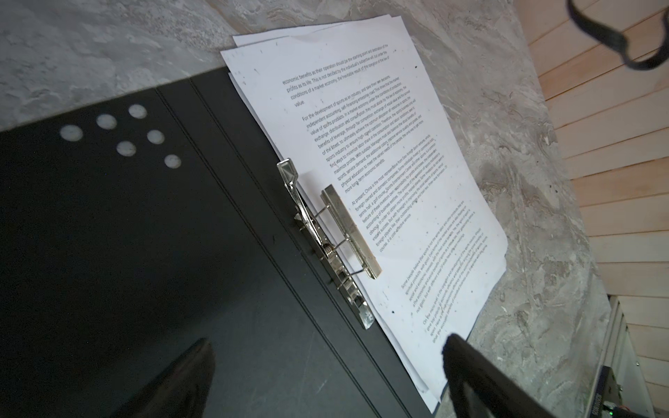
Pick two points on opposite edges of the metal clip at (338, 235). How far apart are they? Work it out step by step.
Physical size: about 3.4 cm
Opposite edges: (316, 249), (356, 226)
Apparent size = sqrt((356 - 316)^2 + (249 - 226)^2) = 46 px
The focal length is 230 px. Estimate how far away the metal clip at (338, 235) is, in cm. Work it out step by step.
Distance from the camera = focal length * physical size / apparent size = 230 * 3.4 / 46 = 17.0 cm
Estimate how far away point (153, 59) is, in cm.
13.8
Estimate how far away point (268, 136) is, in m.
0.167
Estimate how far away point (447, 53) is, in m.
0.321
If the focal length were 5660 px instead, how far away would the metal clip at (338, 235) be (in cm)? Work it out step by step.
Distance from the camera = focal length * physical size / apparent size = 5660 * 3.4 / 46 = 418.3 cm
